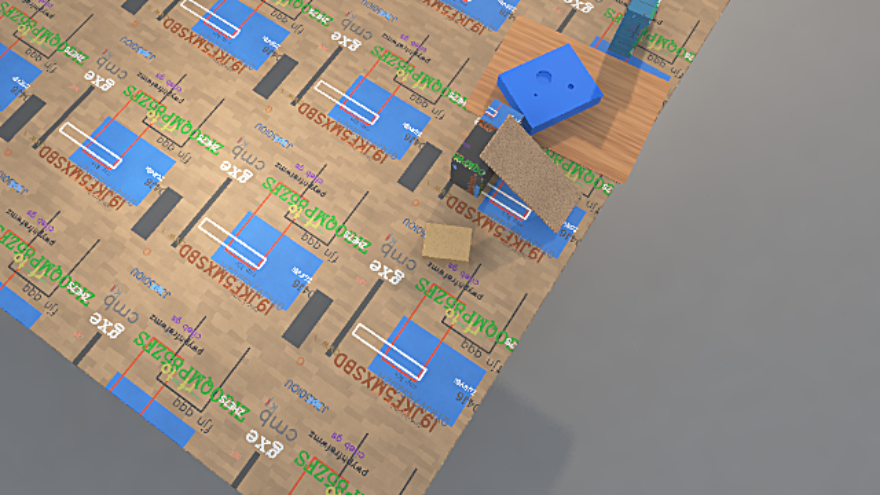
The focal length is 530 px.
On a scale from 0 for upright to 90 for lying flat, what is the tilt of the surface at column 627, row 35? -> 0°
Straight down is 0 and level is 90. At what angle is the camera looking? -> 16°
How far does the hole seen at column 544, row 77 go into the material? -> 0.5 centimeters
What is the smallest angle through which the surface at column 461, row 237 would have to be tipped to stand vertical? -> 90°
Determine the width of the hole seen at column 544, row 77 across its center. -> 2.6 centimeters
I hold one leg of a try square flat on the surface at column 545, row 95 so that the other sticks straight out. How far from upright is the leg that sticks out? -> 0°
